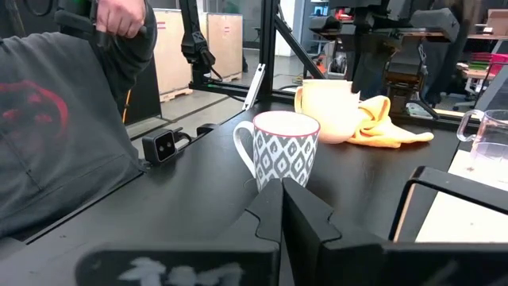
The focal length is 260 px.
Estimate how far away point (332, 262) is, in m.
0.052
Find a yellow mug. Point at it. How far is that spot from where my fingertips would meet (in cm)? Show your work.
Where the fingertips would meet: at (279, 188), depth ≈ 10.9 cm
Yellow mug: at (325, 99), depth ≈ 37.4 cm
Ahead = object depth − fingertip depth = 37.4 − 10.9 = 26.5 cm
Right of the fingertips ≈ 9.3 cm
Down from the fingertips ≈ -8.4 cm
Distance = √(ahead² + right² + down²) = √(26.5² + 9.3² + (-8.4)²) = 29.3 cm
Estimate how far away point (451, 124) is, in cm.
60.5
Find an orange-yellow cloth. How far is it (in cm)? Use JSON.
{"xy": [376, 133], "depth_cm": 52.9}
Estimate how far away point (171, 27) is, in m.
3.018
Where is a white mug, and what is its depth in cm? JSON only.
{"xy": [284, 130], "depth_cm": 30.4}
